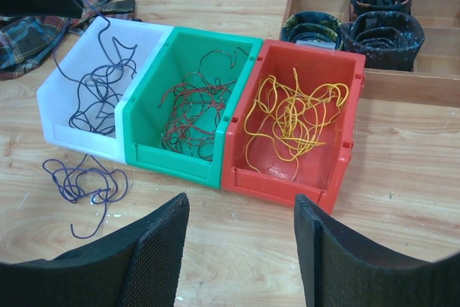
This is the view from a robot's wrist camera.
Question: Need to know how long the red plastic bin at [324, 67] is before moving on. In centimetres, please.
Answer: 18.3 centimetres

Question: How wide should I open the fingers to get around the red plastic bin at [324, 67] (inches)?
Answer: 4.7 inches

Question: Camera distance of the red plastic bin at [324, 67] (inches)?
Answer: 13.7 inches

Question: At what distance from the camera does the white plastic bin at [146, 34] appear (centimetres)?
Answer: 39.4 centimetres

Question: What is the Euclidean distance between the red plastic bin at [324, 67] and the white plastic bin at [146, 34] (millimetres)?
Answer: 239 millimetres

